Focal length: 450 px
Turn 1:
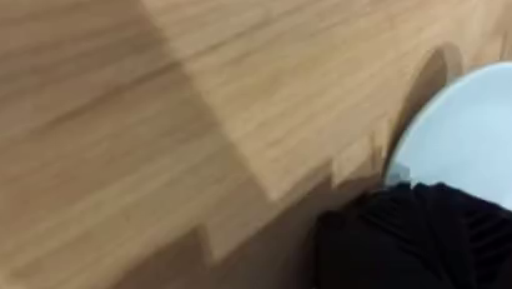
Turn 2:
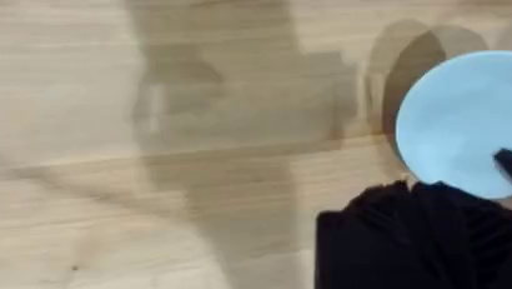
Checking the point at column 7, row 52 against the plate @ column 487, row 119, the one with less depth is the point at column 7, row 52.
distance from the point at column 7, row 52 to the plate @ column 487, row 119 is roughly 0.298 meters
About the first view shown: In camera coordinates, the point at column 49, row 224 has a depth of 0.080 meters.
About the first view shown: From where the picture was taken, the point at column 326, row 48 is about 0.131 meters away.
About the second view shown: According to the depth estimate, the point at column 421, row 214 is 0.160 meters from the camera.
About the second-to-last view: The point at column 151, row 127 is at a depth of 0.090 meters.
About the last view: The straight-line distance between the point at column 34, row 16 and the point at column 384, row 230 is 0.216 meters.
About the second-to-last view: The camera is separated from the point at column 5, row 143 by 0.071 meters.
